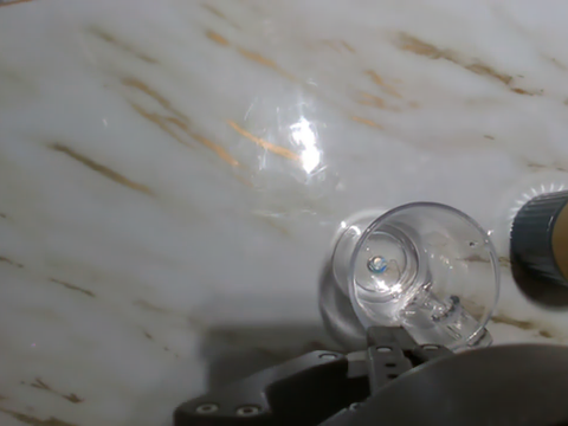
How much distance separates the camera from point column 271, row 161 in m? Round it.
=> 0.44
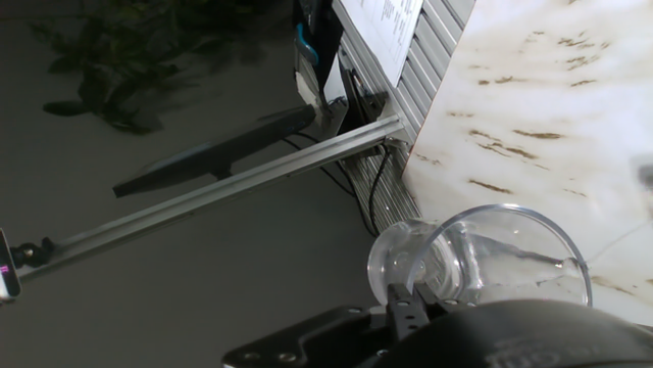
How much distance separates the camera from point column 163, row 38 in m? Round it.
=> 1.48
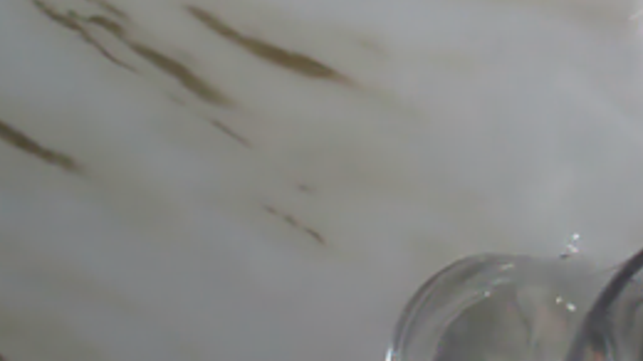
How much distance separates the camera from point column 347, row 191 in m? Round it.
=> 0.42
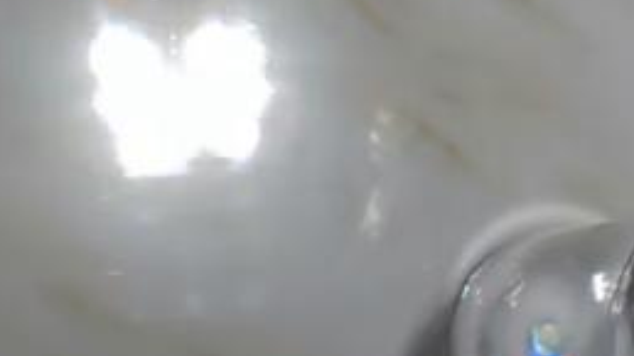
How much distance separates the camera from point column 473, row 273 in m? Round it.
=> 0.36
